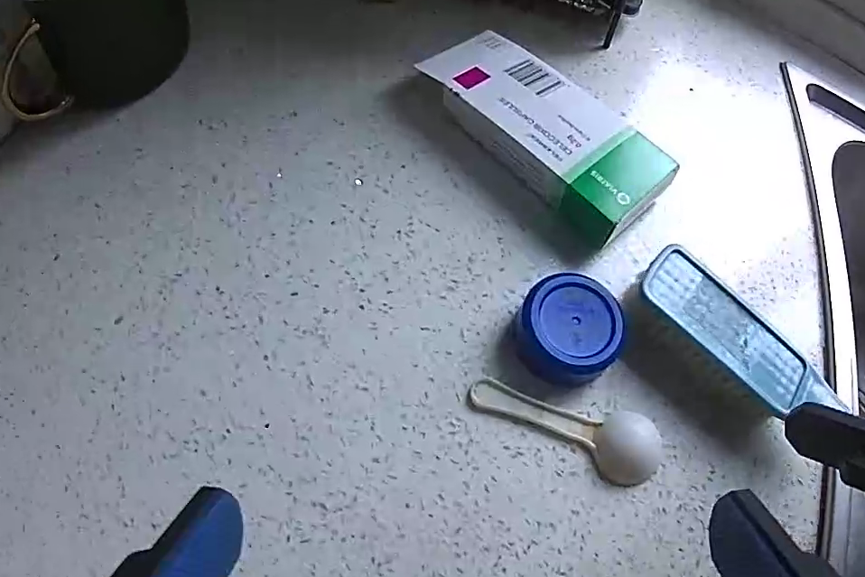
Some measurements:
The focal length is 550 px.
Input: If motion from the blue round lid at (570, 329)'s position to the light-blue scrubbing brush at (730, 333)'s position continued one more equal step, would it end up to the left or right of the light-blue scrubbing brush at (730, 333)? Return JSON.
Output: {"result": "right"}
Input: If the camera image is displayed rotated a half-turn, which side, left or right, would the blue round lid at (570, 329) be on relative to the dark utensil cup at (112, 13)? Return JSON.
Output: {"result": "left"}
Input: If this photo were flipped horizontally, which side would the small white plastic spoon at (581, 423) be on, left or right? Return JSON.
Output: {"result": "left"}
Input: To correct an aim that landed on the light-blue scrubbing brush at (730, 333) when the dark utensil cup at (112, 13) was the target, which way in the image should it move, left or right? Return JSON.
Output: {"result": "left"}
